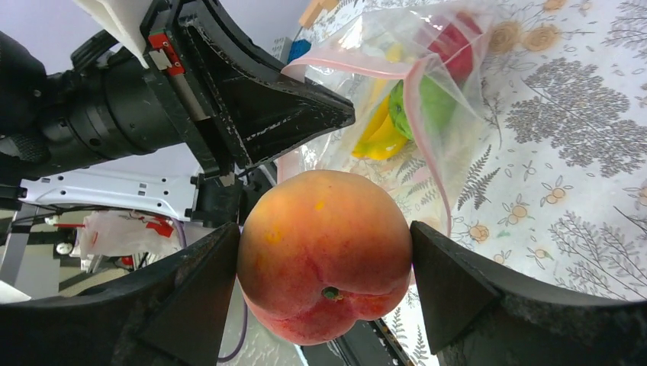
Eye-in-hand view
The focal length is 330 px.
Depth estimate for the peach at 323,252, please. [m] 0.117 m.
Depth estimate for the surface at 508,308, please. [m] 0.066 m.
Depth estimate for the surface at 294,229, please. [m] 0.120 m.
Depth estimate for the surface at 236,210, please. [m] 0.497 m.
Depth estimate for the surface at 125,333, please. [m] 0.063 m.
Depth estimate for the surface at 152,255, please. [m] 0.902 m.
